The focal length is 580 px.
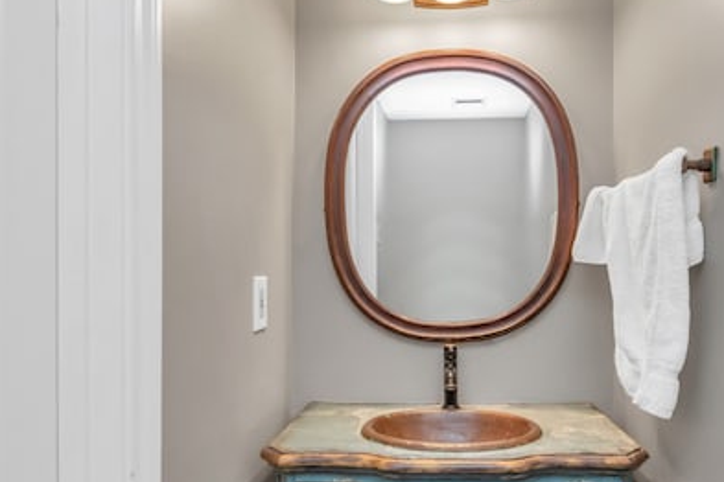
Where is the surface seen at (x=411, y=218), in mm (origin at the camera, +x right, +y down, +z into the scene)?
(152, -67, 1738)

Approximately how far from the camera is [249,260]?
52.5 inches

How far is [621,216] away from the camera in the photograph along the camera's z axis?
1195 mm

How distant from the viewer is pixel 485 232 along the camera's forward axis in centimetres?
170

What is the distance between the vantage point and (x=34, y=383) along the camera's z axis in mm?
746

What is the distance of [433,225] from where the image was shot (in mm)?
1726

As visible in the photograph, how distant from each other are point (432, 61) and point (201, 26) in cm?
81

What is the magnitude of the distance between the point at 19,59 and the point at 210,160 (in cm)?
40

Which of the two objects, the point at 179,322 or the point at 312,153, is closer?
the point at 179,322

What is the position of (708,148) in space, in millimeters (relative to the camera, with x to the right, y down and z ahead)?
(653, -176, 1054)

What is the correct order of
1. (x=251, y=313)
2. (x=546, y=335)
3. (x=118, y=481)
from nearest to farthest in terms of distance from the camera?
(x=118, y=481)
(x=251, y=313)
(x=546, y=335)

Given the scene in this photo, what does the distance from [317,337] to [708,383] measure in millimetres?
1062

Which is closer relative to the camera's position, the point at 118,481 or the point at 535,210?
the point at 118,481

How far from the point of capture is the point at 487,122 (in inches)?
67.5

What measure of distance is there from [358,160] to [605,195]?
29.5 inches

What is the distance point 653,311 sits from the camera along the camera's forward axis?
1020 millimetres

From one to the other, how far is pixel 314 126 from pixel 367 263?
44 cm

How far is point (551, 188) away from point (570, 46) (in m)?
0.41

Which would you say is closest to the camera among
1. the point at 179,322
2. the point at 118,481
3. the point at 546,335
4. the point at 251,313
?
the point at 118,481

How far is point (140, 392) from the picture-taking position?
0.79 metres

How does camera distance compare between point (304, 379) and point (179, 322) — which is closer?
point (179, 322)

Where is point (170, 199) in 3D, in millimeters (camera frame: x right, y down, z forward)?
(-289, -61, 937)

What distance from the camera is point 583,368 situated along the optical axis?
163cm
